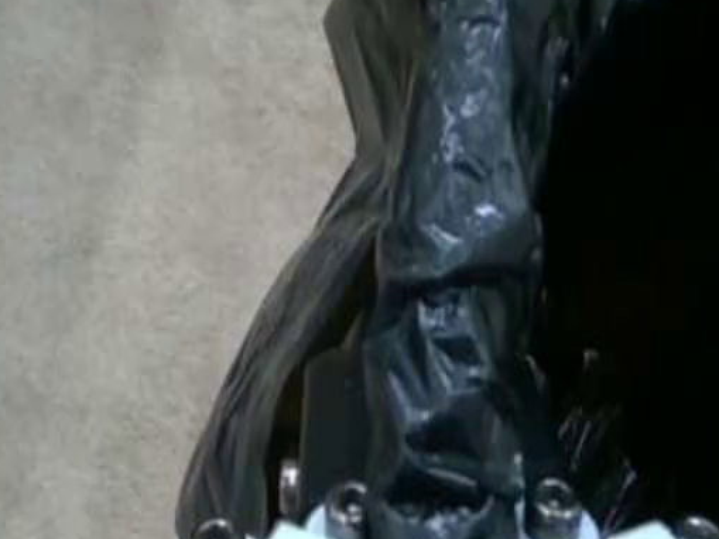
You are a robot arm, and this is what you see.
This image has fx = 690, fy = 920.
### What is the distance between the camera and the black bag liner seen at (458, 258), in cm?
10.3 cm

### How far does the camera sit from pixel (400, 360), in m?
0.100 m

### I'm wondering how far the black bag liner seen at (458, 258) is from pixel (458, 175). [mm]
10 mm

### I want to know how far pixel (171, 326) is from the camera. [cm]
51.7 cm

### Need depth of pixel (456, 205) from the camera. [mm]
106 mm

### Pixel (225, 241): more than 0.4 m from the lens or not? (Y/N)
Y

